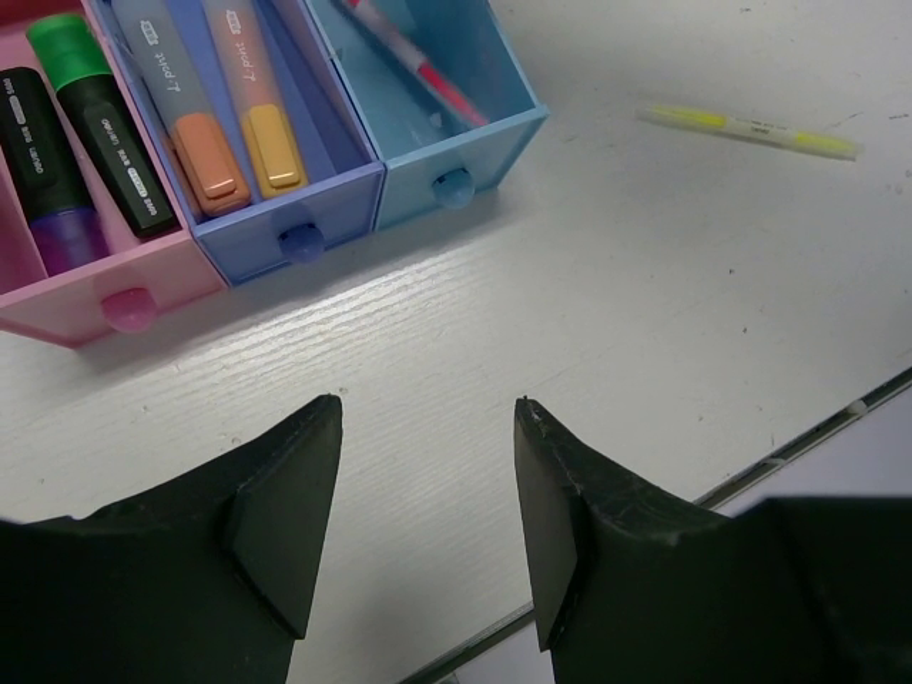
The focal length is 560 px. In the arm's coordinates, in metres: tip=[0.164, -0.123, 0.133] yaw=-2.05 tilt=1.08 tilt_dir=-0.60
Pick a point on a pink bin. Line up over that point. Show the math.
Pink bin: pixel (87, 307)
Going straight down, the gripper lands at: (377, 428)
Gap right in the image ≈ -0.116 m
Gap up in the image ≈ 0.042 m
Image right, in the arm's axes = (cos(yaw), sin(yaw)) = (cos(-2.05), sin(-2.05)) = (-0.461, -0.887)
Image up, in the arm's axes = (-sin(yaw), cos(yaw)) = (0.887, -0.461)
Move = gap right × image right + gap up × image up = -0.116 × (-0.461, -0.887) + 0.042 × (0.887, -0.461) = (0.091, 0.084) m
Target = tip + move = (0.164, -0.123) + (0.091, 0.084) = (0.255, -0.039) m
Length of the move = √(0.091² + 0.084²) = 0.124 m
Lined up to begin with (within 0.02 m)? 0.124 ≥ 0.02, so no
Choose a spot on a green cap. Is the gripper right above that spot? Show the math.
Green cap: pixel (69, 52)
Going straight down, the gripper lands at: (377, 428)
Gap right in the image ≈ -0.145 m
Gap up in the image ≈ 0.165 m
Image right, in the arm's axes = (cos(yaw), sin(yaw)) = (cos(-2.05), sin(-2.05)) = (-0.461, -0.887)
Image up, in the arm's axes = (-sin(yaw), cos(yaw)) = (0.887, -0.461)
Move = gap right × image right + gap up × image up = -0.145 × (-0.461, -0.887) + 0.165 × (0.887, -0.461) = (0.213, 0.053) m
Target = tip + move = (0.164, -0.123) + (0.213, 0.053) = (0.377, -0.070) m
Length of the move = √(0.213² + 0.053²) = 0.219 m
Lined up (within 0.02 m)? 0.219 ≥ 0.02, so no
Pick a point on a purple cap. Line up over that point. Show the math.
Purple cap: pixel (69, 242)
Going straight down, the gripper lands at: (377, 428)
Gap right in the image ≈ -0.136 m
Gap up in the image ≈ 0.076 m
Image right, in the arm's axes = (cos(yaw), sin(yaw)) = (cos(-2.05), sin(-2.05)) = (-0.461, -0.887)
Image up, in the arm's axes = (-sin(yaw), cos(yaw)) = (0.887, -0.461)
Move = gap right × image right + gap up × image up = -0.136 × (-0.461, -0.887) + 0.076 × (0.887, -0.461) = (0.130, 0.086) m
Target = tip + move = (0.164, -0.123) + (0.130, 0.086) = (0.294, -0.037) m
Length of the move = √(0.130² + 0.086²) = 0.156 m
Lined up to begin with (within 0.02 m)? 0.156 ≥ 0.02, so no
